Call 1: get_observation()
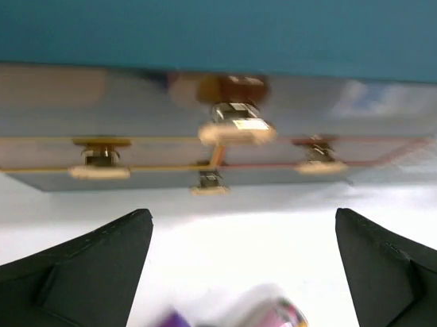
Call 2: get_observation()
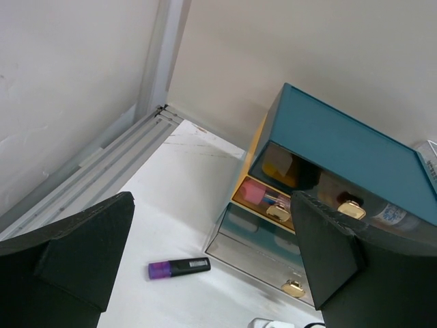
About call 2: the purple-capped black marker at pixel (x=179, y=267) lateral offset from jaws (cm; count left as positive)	+6.1
